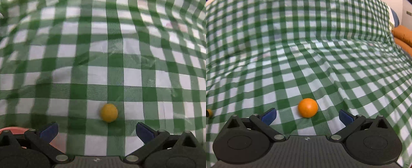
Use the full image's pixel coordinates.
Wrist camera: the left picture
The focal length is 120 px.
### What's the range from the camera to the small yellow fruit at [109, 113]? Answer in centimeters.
17.3 centimeters.

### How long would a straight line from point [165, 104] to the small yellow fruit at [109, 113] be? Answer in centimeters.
10.8 centimeters.

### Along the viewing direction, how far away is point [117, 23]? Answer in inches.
9.8 inches.

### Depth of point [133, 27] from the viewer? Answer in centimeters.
24.6 centimeters.

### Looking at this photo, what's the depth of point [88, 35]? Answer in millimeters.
231 millimeters.

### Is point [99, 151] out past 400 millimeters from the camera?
No.

